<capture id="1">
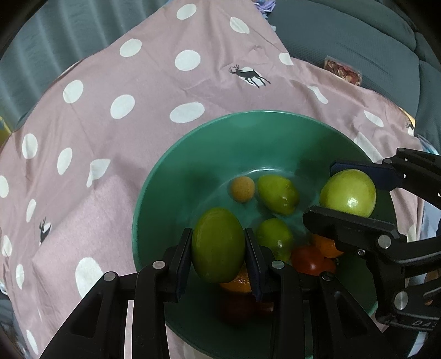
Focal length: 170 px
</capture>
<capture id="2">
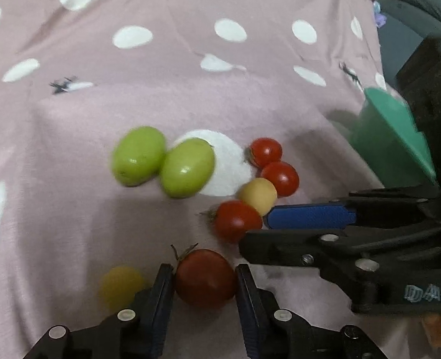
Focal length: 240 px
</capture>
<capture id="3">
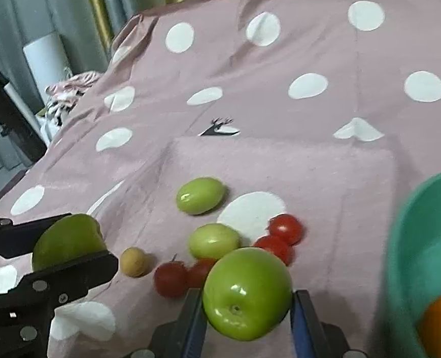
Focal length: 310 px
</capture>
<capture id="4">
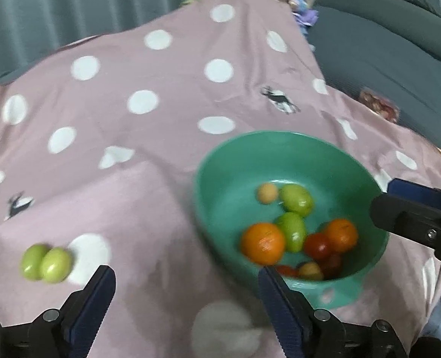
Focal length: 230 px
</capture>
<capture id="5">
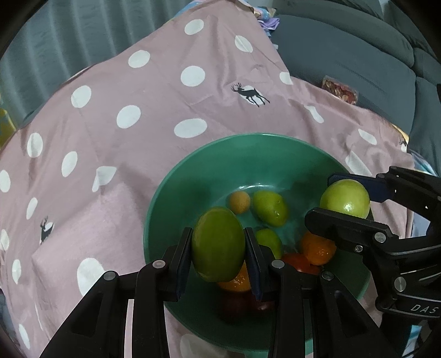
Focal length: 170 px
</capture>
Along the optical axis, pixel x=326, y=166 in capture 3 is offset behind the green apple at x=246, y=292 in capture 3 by 21 cm.
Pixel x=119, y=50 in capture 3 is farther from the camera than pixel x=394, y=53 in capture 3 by 23 cm.
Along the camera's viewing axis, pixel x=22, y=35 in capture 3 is 120 cm out.
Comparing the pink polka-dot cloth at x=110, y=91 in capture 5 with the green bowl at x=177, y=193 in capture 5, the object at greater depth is the pink polka-dot cloth.
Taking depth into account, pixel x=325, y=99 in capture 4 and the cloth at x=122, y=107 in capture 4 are 53 cm apart.
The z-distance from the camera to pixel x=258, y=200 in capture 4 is 30 cm.
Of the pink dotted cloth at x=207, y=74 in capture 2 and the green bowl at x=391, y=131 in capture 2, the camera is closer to the green bowl.
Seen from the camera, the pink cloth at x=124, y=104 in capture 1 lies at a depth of 33 cm.
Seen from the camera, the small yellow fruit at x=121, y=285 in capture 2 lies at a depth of 11 cm.
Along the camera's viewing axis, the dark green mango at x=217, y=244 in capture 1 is 9 cm out.
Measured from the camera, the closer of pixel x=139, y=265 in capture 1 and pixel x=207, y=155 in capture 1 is pixel x=139, y=265 in capture 1.
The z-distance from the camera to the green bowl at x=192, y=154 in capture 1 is 16 cm.
